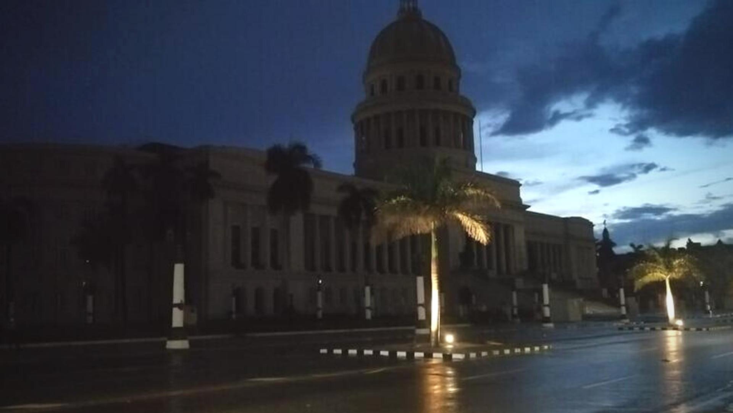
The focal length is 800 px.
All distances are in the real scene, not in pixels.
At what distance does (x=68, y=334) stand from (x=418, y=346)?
20.0m

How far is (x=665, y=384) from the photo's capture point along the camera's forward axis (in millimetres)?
15562

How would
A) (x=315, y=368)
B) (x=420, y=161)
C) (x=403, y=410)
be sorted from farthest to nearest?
(x=420, y=161)
(x=315, y=368)
(x=403, y=410)

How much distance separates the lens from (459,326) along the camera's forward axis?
5678 cm

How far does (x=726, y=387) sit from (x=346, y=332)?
3551 cm

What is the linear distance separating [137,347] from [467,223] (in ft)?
53.5

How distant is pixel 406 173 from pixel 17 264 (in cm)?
3889

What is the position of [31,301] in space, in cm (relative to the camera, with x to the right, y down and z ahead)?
(-2406, 679, 5750)

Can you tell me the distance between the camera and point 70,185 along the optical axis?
59812mm

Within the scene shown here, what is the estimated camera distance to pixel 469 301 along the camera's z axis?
251 feet

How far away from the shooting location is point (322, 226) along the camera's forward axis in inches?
2990

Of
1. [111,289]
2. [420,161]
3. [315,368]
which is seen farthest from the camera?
[111,289]

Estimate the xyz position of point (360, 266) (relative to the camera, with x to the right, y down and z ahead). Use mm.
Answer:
(-537, 5834, 77688)

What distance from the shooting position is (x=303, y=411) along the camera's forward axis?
1273cm

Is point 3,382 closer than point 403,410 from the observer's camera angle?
No

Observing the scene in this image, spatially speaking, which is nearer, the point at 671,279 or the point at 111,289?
the point at 671,279

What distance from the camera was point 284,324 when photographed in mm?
50406

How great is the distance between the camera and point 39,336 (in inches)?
1524

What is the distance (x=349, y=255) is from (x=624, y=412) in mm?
65725

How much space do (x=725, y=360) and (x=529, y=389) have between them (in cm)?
827

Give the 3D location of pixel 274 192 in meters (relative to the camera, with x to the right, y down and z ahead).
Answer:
(-6.45, -0.98, 56.28)

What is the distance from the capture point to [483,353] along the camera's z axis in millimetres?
27094

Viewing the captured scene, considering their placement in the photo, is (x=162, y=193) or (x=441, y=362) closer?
(x=441, y=362)
